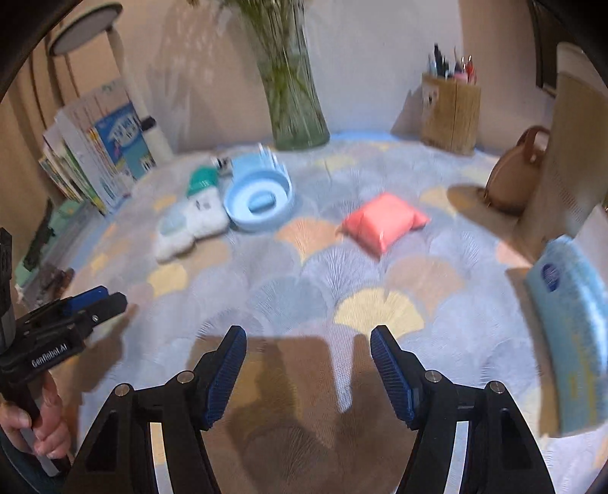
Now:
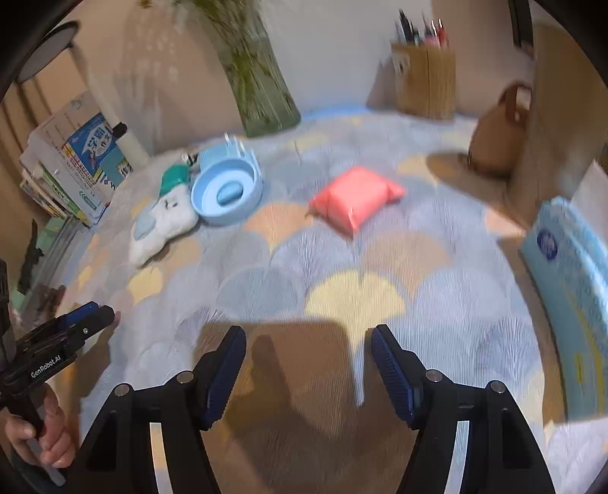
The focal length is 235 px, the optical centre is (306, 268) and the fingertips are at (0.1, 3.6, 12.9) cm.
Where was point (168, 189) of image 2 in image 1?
[197, 189]
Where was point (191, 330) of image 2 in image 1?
[216, 329]
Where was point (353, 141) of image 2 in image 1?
[380, 166]
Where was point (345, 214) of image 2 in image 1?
[376, 235]
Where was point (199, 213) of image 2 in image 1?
[231, 217]
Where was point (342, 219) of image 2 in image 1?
[372, 240]
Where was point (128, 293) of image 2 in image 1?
[148, 286]
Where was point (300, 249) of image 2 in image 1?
[330, 264]
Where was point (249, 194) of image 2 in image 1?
[284, 206]
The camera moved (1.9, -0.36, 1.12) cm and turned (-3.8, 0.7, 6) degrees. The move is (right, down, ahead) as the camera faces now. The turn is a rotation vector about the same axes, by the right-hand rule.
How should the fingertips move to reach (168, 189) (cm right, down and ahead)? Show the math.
Same point in image 1: (197, 189)
Lens distortion: too large to triangulate
Depth by eye ≈ 23.9 cm
Right of the camera ≈ -16.8 cm
Down from the camera ≈ -9.7 cm
Offset = (right, down, depth) − fingertips = (-16.8, -9.7, 23.9) − (0.1, 3.6, 12.9) = (-16.9, -13.3, 11.0) cm
Is that point where the fingertips would close? no
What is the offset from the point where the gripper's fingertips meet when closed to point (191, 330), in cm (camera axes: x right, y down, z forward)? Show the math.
Same point in image 1: (216, 329)
Lens distortion: too large to triangulate
Depth by eye ≈ 14.6 cm
Right of the camera ≈ -8.0 cm
Down from the camera ≈ 4.3 cm
Offset = (right, down, depth) − fingertips = (-8.0, 4.3, 14.6) − (0.1, 3.6, 12.9) = (-8.1, 0.7, 1.7) cm
Is that point where the fingertips would close? no
